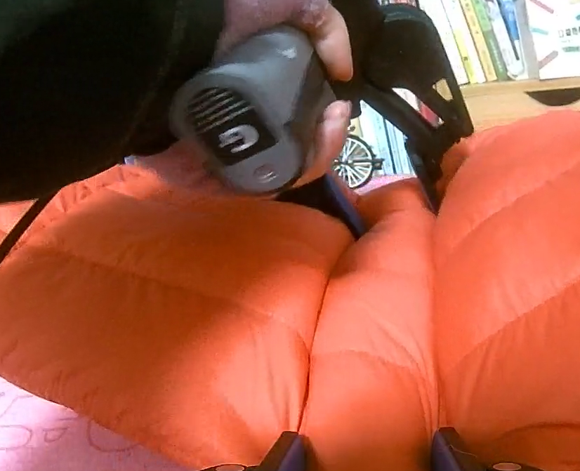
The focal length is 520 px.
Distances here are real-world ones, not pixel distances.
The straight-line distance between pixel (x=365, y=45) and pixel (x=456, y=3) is 38 centimeters.
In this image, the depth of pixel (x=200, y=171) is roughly 15 centimeters.
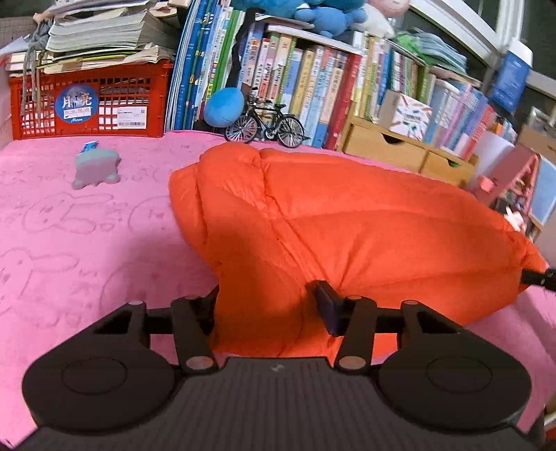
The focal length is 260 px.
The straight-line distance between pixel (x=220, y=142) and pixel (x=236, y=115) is 6 centimeters.
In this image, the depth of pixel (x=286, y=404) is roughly 5 centimeters.
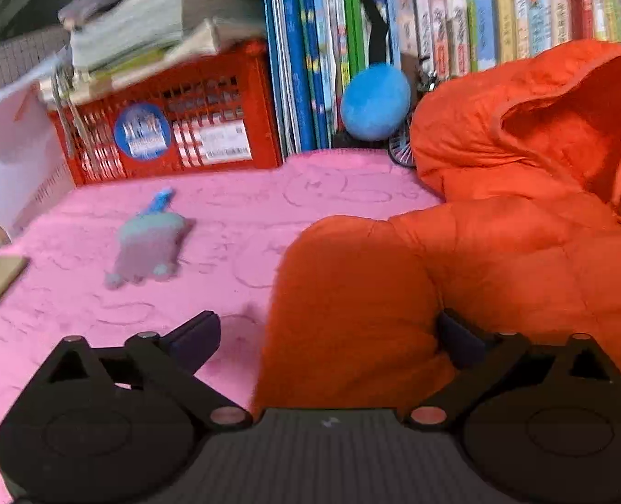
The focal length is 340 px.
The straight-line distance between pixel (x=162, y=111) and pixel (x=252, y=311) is 29 centimeters.
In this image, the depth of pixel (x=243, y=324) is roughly 18 centimeters.
